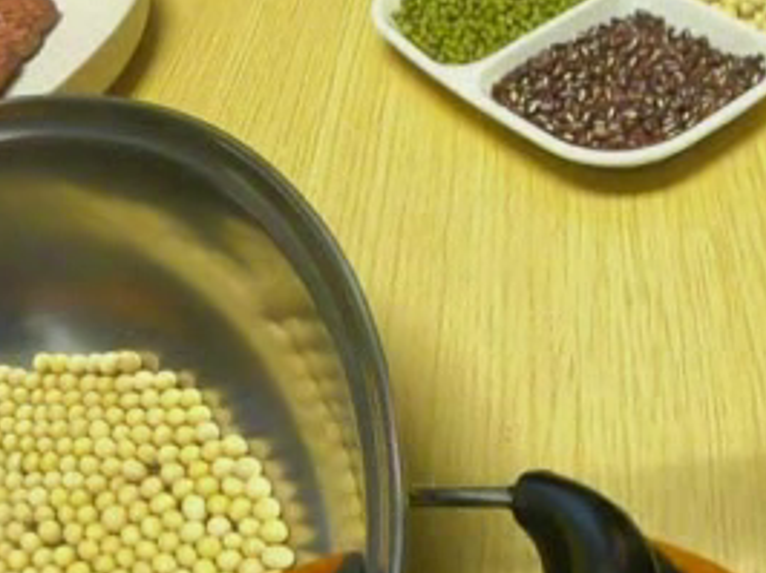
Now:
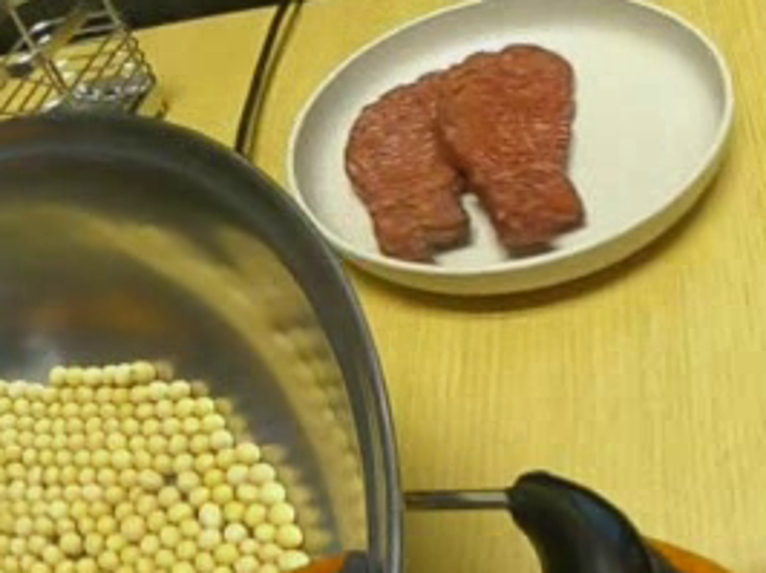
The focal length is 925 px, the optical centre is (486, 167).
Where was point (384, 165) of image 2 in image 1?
out of view
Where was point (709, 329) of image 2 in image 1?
hidden
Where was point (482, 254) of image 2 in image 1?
out of view
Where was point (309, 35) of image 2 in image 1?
out of view
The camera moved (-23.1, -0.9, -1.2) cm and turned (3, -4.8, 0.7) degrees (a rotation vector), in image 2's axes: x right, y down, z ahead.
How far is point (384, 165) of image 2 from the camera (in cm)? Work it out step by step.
Same point in image 1: out of view, so can't triangulate
Estimated depth ≈ 42.0 cm
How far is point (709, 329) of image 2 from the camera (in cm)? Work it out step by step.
Same point in image 1: hidden, so can't triangulate
Estimated depth ≈ 33.6 cm
